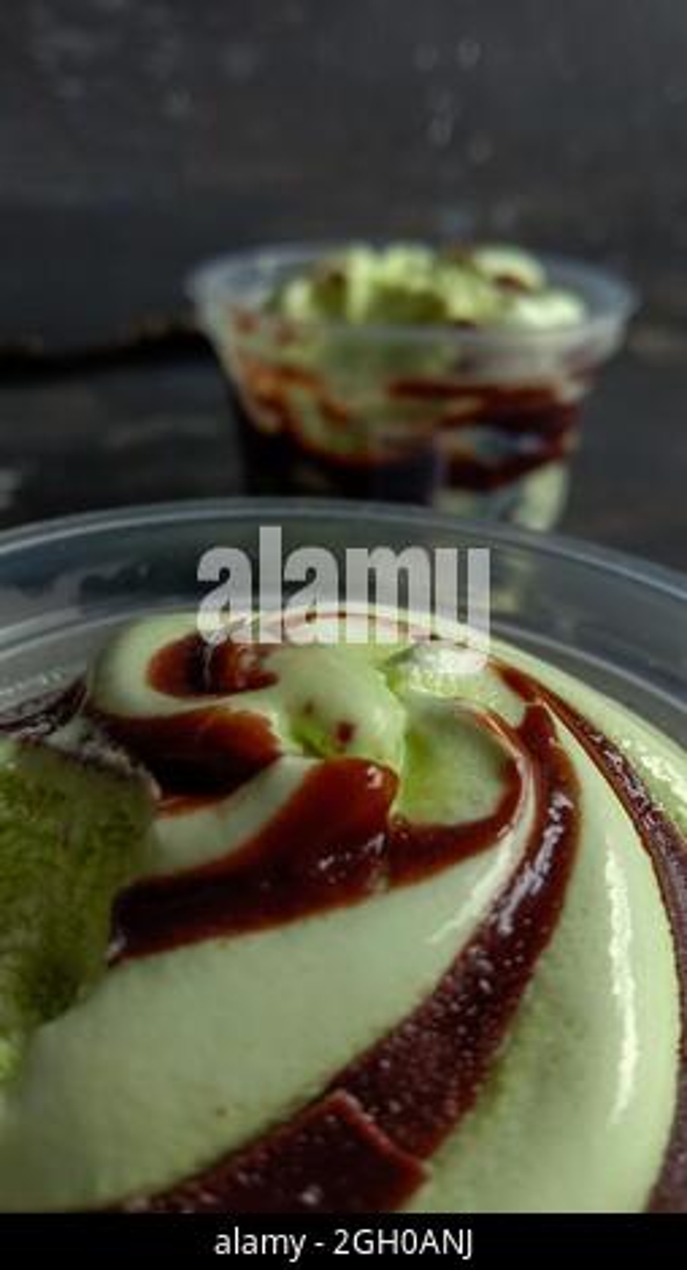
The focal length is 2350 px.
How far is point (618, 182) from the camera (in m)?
0.706
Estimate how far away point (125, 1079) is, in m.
0.297
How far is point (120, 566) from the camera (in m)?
0.376
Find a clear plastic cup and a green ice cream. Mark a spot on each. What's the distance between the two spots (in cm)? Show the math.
Clear plastic cup: pixel (407, 393), depth ≈ 50.1 cm
Green ice cream: pixel (428, 290), depth ≈ 52.8 cm
Difference in the image plane ≈ 2.6 cm
Depth difference = 52.8 − 50.1 = 2.7 cm
Total distance = √(difference in the image plane² + depth difference²) = √(2.6² + 2.7²) = 3.7 cm
